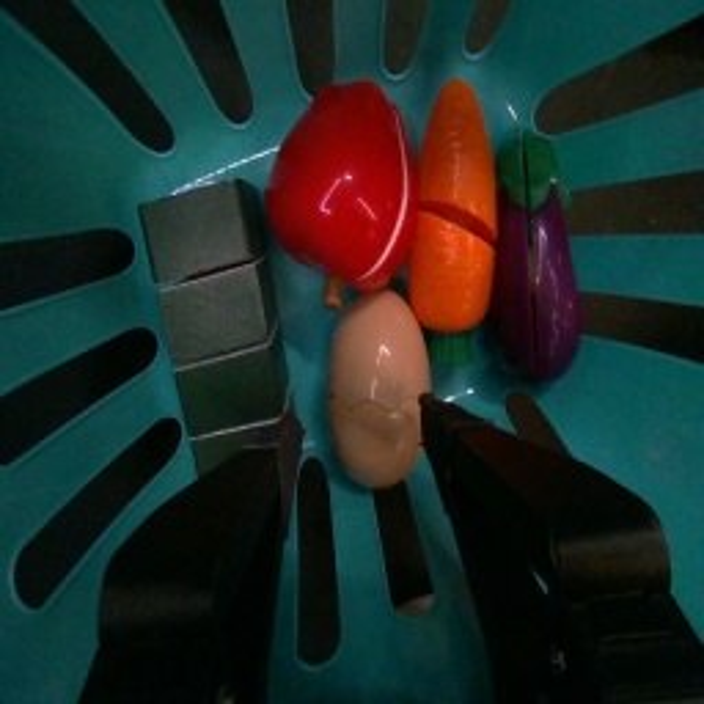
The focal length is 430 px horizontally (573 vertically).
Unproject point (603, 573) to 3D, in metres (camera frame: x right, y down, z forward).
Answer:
(0.042, 0.027, 0.071)

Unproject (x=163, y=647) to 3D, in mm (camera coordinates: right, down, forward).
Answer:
(-31, 35, 69)

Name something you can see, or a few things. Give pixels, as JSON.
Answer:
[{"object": "teal basket", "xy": [83, 111]}]

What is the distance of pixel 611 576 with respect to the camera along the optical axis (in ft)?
0.234

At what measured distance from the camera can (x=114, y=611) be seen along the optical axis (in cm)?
6.9

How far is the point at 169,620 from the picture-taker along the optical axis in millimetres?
69

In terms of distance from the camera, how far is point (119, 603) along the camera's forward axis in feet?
0.226

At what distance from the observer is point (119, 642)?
6.9cm

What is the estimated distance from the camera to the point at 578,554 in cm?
7.1

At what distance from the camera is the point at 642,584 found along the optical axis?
0.072m

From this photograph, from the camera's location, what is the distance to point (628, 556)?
0.235 feet
